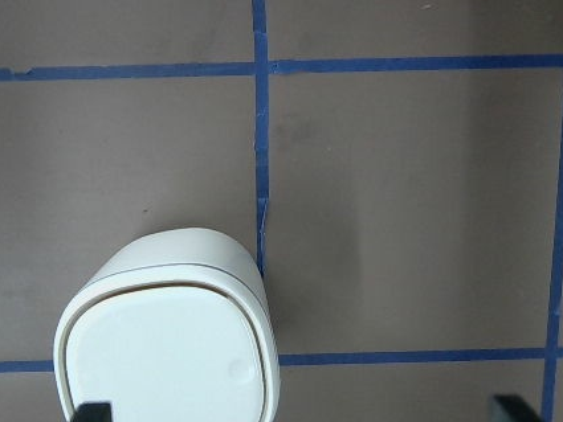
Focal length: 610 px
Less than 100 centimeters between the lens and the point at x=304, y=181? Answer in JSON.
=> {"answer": true}
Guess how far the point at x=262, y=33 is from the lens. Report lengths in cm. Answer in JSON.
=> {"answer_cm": 45.1}
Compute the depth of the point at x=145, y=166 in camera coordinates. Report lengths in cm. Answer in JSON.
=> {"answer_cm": 46.9}
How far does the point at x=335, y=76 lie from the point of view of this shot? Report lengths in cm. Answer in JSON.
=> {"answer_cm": 46.1}
